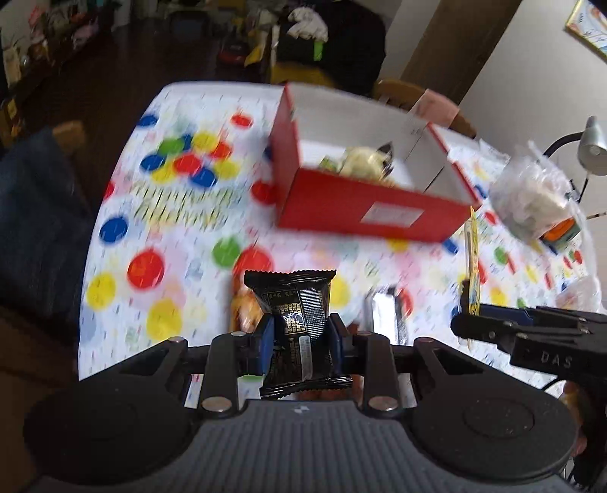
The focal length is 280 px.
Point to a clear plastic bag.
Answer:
(531, 197)

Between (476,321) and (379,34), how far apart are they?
2.203 m

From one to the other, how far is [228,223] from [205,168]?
0.106 metres

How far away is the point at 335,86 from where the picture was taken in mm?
1895

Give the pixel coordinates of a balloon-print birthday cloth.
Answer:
(171, 228)

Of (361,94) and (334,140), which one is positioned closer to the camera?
(334,140)

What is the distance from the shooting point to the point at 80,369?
7.99 inches

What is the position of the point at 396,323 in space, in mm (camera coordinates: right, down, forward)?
(110, 82, 309)

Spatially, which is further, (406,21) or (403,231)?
(406,21)

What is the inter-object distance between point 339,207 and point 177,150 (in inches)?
10.45

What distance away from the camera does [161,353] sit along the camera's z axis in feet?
0.282

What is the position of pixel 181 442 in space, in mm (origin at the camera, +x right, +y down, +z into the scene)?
(-24, 38, 44)

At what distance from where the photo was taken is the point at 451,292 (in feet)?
1.266

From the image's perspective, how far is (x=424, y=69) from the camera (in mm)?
1939

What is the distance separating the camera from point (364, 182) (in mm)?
294

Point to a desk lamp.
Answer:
[592, 148]

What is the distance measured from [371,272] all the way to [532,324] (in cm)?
21.9

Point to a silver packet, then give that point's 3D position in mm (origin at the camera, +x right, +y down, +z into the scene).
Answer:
(383, 311), at (96, 68, 315)

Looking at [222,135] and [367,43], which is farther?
[367,43]

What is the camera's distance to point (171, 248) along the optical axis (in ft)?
0.998

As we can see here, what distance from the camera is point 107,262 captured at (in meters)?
0.270

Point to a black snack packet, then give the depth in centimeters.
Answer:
[296, 303], 15.1 centimeters

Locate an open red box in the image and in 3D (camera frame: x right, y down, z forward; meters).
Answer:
(364, 205), at (0.076, -0.056, 0.328)
